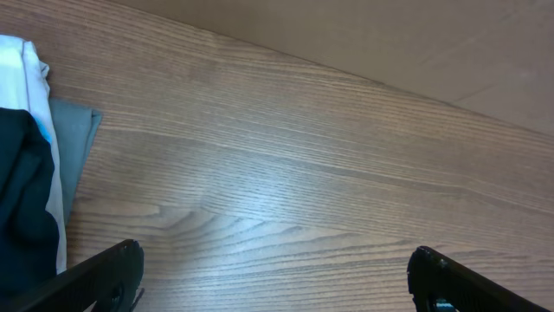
Depth aside, aligning with the plain brown board seen at x=462, y=52 needs a move of 10 inches to the right and 1 inch up.
The remaining forward travel before the fingers are even with the dark fabric seen at x=29, y=237 is 4 inches.
Measured along the approach axis, the fingertips are short of the plain brown board seen at x=462, y=52 by 13 inches.
